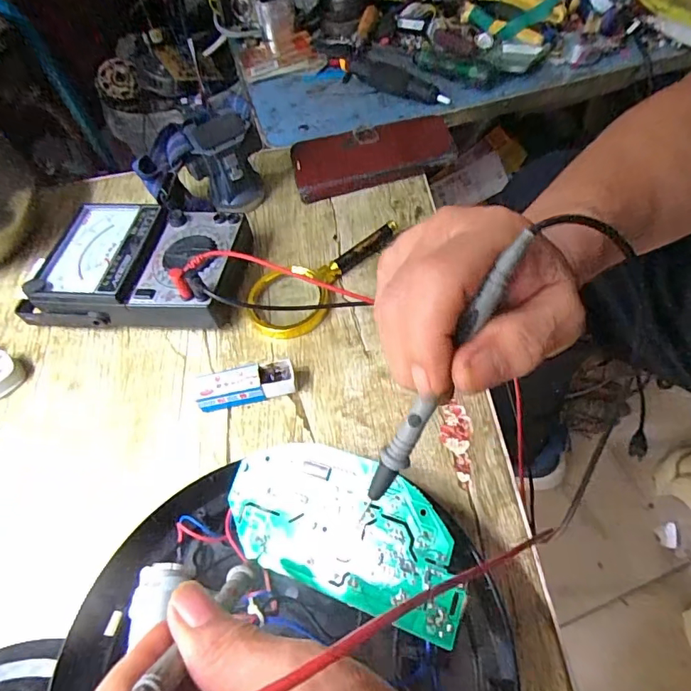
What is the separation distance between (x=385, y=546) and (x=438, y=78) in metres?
0.556

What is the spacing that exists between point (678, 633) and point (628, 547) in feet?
0.374

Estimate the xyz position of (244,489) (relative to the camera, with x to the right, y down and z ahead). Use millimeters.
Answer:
(-61, 88, 297)

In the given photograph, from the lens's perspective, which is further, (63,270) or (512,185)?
(512,185)

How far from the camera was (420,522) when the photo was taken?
0.847 ft

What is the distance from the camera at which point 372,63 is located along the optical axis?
0.614 m

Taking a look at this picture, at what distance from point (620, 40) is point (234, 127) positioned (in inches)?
20.11

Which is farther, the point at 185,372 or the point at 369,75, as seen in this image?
the point at 369,75

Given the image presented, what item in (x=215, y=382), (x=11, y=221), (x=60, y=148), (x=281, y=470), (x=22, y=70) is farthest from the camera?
(x=60, y=148)

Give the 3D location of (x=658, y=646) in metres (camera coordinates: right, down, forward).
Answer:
(0.417, 0.401, 0.648)

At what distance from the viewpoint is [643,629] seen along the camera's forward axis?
661mm

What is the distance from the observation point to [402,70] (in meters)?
0.603

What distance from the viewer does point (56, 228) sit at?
0.520m

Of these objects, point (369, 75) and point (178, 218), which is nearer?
point (178, 218)

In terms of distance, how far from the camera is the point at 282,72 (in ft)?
2.135

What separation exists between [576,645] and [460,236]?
70.0 centimetres

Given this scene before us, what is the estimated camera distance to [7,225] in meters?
0.474

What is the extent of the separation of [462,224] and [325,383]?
0.198m

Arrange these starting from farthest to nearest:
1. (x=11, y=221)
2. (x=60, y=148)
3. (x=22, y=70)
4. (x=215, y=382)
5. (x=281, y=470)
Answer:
(x=60, y=148)
(x=22, y=70)
(x=11, y=221)
(x=215, y=382)
(x=281, y=470)

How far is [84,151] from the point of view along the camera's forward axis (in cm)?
69.4

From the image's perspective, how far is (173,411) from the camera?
373 millimetres

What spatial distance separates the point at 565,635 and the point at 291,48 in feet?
2.914

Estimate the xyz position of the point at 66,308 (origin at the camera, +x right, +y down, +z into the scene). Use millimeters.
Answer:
(-235, -31, 411)
